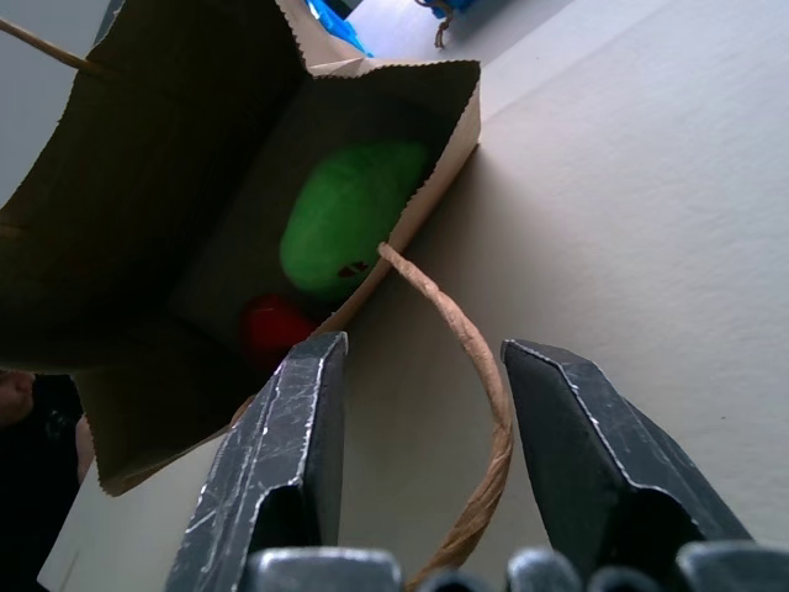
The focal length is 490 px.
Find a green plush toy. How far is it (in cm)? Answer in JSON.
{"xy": [347, 227], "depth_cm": 23.1}
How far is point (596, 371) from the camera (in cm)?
7.6
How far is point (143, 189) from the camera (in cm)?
25.7
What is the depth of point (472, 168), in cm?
24.5
